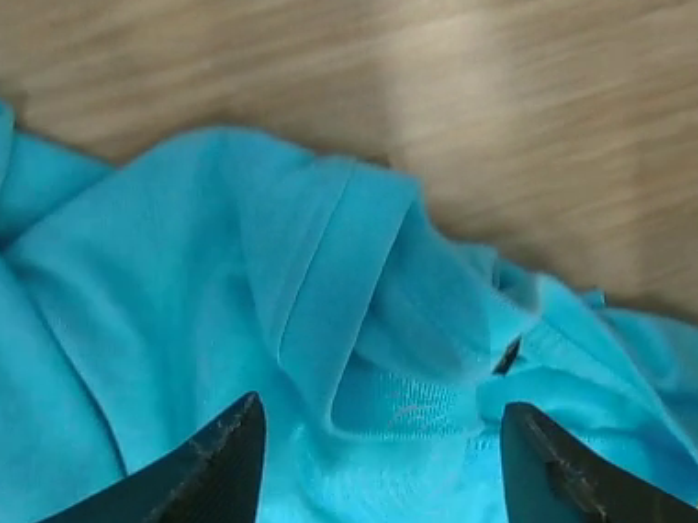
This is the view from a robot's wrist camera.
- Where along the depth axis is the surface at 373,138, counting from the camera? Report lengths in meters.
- 0.180 m.
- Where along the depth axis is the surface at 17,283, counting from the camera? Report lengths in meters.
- 0.165 m.
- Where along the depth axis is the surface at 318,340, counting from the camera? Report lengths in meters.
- 0.166 m.
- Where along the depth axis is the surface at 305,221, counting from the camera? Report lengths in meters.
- 0.171 m.
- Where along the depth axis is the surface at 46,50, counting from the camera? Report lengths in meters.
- 0.158 m.
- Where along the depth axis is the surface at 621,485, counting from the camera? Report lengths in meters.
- 0.092 m.
